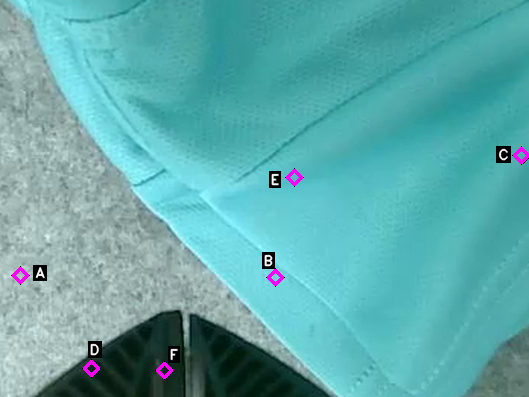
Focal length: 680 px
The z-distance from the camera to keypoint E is 7 in.
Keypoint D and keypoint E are 3 in apart.
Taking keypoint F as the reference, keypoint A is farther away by 3 in.
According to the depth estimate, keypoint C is 7 in from the camera.
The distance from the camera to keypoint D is 4 in.
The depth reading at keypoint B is 7 in.
